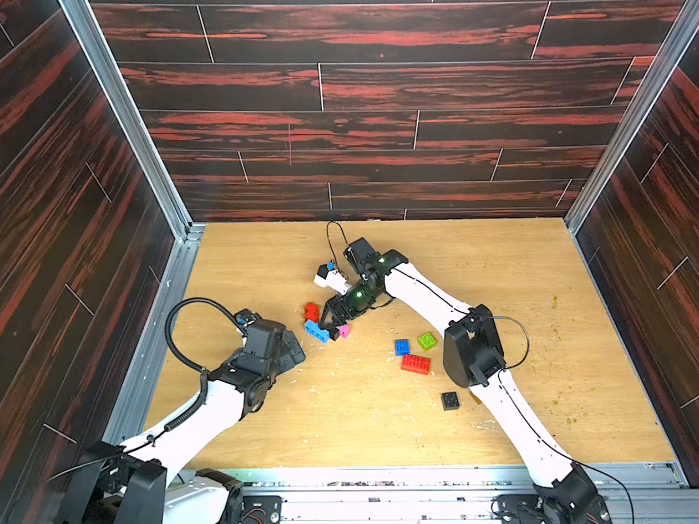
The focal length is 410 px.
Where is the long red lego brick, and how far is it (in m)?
(414, 364), 0.931 m
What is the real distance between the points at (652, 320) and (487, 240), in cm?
44.3
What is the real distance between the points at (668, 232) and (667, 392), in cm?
34.8
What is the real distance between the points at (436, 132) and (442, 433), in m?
0.70
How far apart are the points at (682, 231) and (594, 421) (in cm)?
43.3
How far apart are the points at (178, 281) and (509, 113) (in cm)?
96.2
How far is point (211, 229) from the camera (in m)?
1.24
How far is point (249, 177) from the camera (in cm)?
111.4
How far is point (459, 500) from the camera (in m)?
0.78
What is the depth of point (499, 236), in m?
1.22
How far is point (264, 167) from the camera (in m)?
1.09
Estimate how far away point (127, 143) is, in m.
0.99
